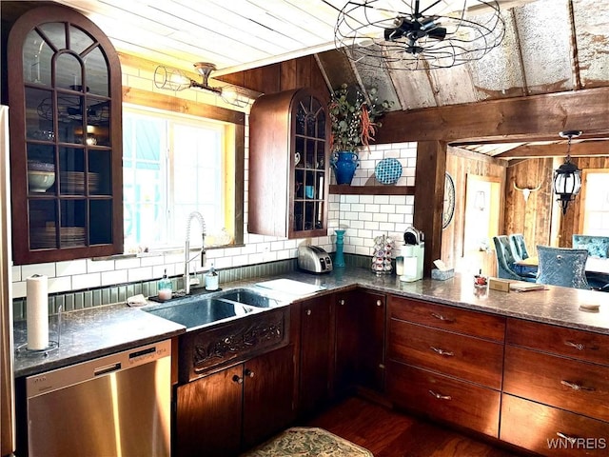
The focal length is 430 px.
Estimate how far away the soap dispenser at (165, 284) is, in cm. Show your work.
Edge pixels: (165, 268), (166, 300)
Physical size: about 19.3 cm
Size in pixels = sqrt((166 - 165)^2 + (300 - 268)^2) = 32 px
Depth = focal length * physical size / size in pixels = 430 * 19.3 / 32 = 259.3 cm
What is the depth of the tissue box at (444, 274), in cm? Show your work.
Edge pixels: (431, 274), (454, 274)
Physical size: about 18.3 cm
Size in pixels = 454 - 431 = 23 px
Depth = focal length * physical size / size in pixels = 430 * 18.3 / 23 = 342.1 cm
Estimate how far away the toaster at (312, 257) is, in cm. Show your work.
Edge pixels: (297, 260), (332, 260)
Physical size: about 28.3 cm
Size in pixels = 332 - 297 = 35 px
Depth = focal length * physical size / size in pixels = 430 * 28.3 / 35 = 347.7 cm
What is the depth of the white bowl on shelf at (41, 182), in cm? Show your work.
Edge pixels: (28, 181), (55, 181)
Physical size: about 11.6 cm
Size in pixels = 55 - 28 = 27 px
Depth = focal length * physical size / size in pixels = 430 * 11.6 / 27 = 184.7 cm
